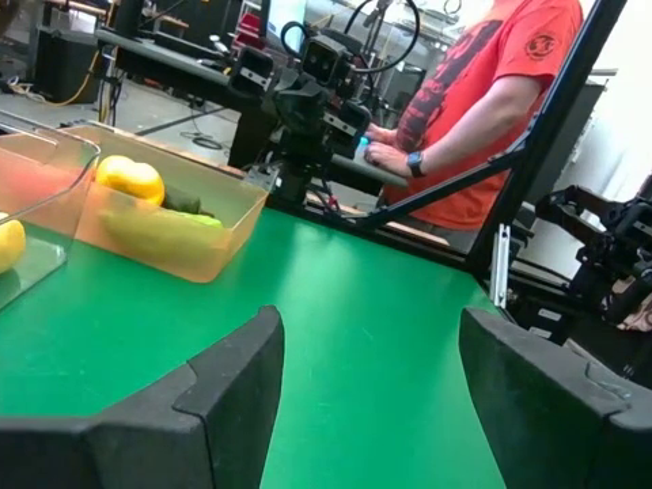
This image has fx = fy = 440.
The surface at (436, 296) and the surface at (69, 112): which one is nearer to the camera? The surface at (436, 296).
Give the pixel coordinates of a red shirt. (526, 52)
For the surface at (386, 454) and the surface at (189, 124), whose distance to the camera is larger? The surface at (189, 124).
